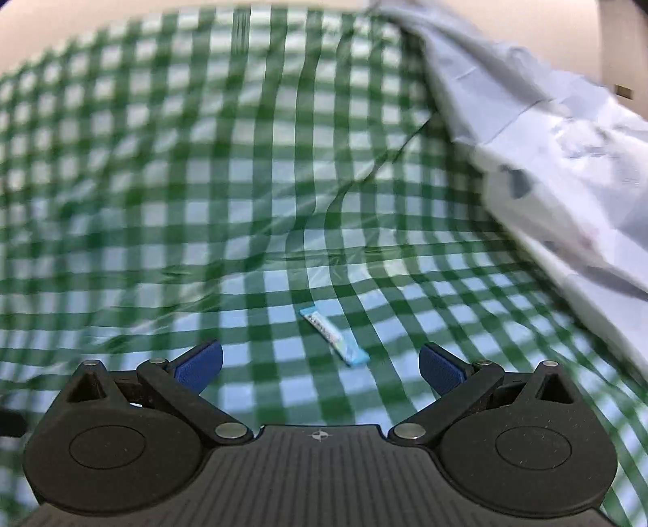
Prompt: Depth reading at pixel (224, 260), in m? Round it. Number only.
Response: 0.38

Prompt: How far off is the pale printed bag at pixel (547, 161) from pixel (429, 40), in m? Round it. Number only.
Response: 0.29

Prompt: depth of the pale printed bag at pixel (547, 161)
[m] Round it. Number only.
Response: 0.40

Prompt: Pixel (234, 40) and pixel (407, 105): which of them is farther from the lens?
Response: pixel (407, 105)

